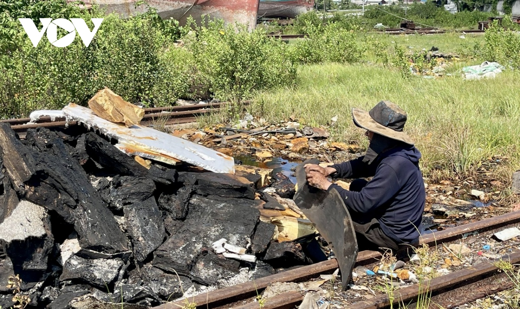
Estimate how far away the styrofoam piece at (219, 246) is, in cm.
445.3
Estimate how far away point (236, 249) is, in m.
4.422
